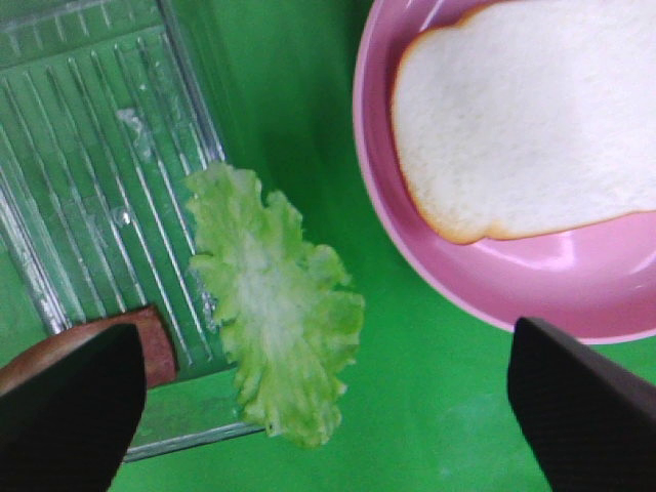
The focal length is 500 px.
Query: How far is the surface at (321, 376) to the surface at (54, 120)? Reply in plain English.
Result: From the surface at (321, 376) to the surface at (54, 120) it is 17.1 centimeters.
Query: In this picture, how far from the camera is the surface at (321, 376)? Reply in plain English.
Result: Seen from the camera, the surface at (321, 376) lies at a depth of 17.7 centimeters.
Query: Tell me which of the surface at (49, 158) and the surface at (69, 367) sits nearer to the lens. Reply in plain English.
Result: Of the surface at (49, 158) and the surface at (69, 367), the one in front from the camera's view is the surface at (69, 367).
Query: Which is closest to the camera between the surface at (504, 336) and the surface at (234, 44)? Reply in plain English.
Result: Comparing the surface at (504, 336) and the surface at (234, 44), the smaller distance from the camera belongs to the surface at (234, 44).
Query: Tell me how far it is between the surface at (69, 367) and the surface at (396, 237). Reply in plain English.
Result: The vector from the surface at (69, 367) to the surface at (396, 237) has a length of 14.6 centimeters.
